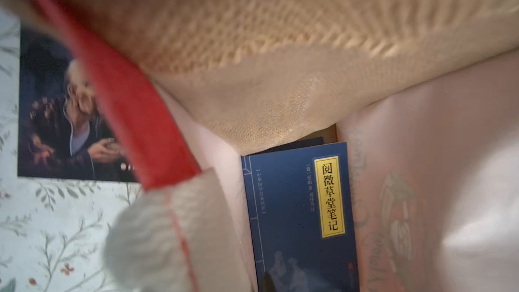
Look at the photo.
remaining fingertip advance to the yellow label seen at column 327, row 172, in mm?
100
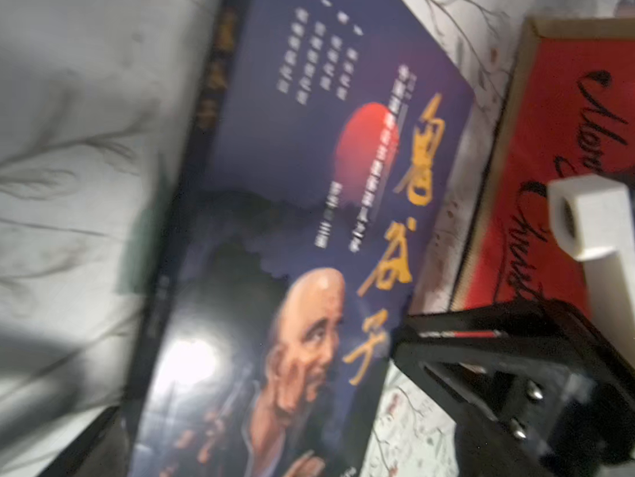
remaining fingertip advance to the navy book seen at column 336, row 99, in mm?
62
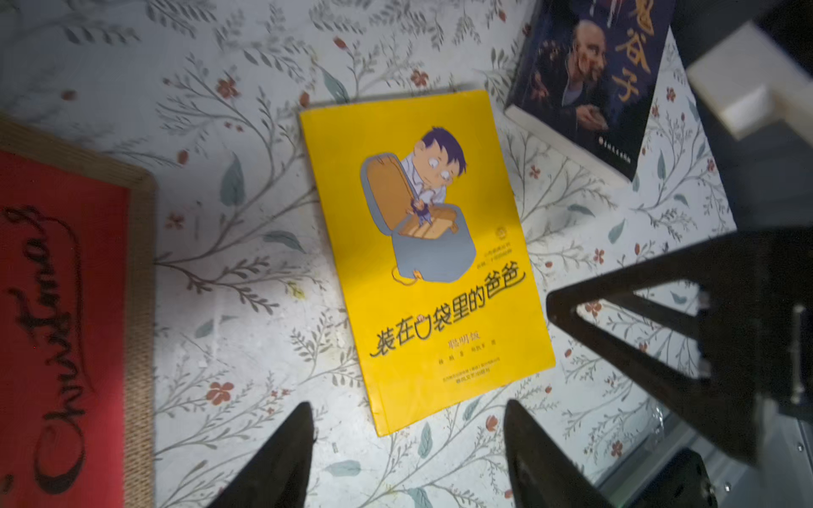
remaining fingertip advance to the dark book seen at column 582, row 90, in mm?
235
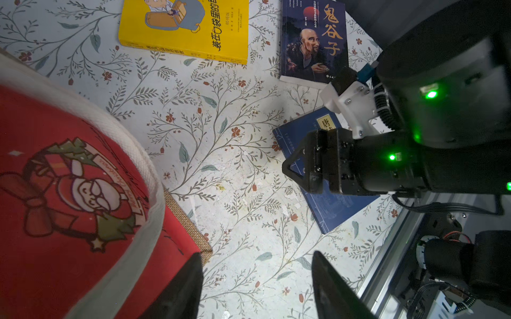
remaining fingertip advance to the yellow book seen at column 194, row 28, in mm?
320
